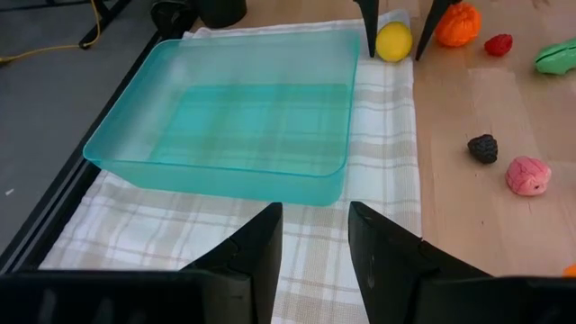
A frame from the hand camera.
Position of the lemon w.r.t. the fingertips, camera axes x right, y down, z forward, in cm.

(11.3, -17.2, 23.3)

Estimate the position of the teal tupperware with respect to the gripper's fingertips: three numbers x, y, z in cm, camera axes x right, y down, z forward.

(-9.0, -6.8, 24.7)

